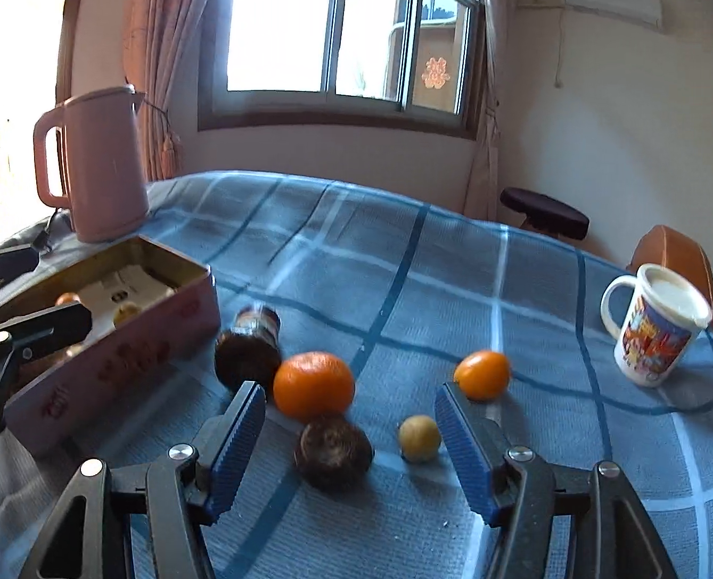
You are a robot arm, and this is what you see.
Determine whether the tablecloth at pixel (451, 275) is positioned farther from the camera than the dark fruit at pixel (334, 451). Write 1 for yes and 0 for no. 1
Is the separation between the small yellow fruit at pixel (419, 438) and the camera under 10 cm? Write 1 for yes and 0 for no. 0
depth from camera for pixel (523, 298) ~32.0 cm
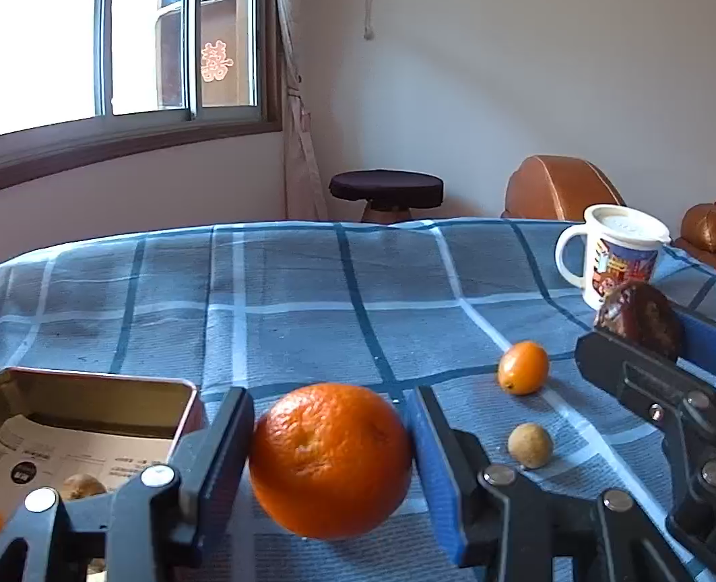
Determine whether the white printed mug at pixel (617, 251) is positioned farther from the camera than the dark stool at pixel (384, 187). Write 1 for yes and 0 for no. 0
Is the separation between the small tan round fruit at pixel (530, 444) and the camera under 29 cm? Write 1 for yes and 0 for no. 1
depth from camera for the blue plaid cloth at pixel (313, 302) ~36.0 cm
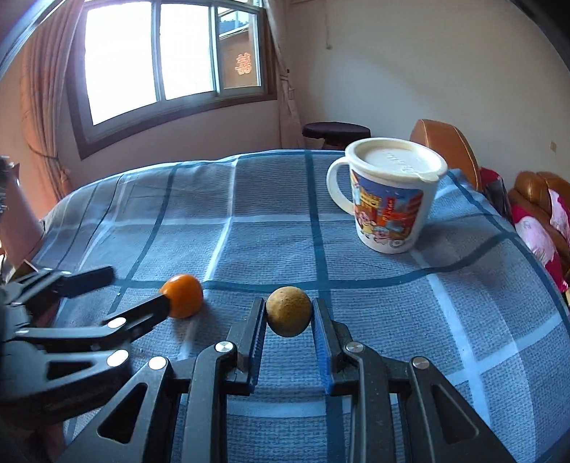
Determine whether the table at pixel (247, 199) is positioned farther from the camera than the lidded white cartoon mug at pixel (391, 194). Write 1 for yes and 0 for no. 1
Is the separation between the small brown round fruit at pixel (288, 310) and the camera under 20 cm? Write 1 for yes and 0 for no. 1
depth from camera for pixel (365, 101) ~182.9 cm
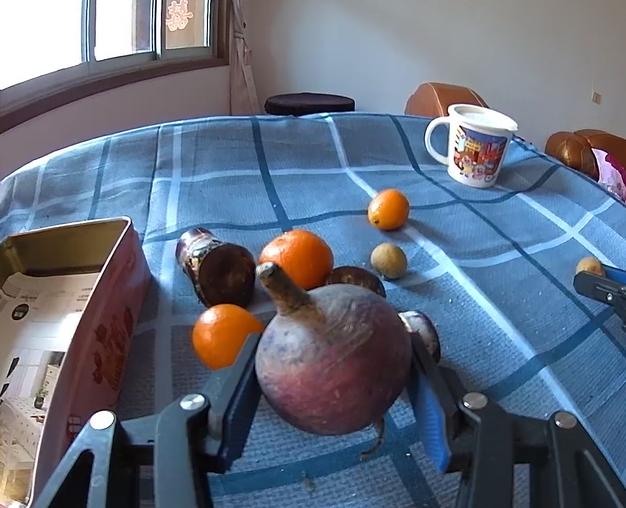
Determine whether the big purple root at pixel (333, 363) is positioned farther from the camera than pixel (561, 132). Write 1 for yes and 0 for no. 0
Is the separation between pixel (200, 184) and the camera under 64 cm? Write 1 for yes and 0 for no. 1
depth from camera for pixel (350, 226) ~28.3 cm
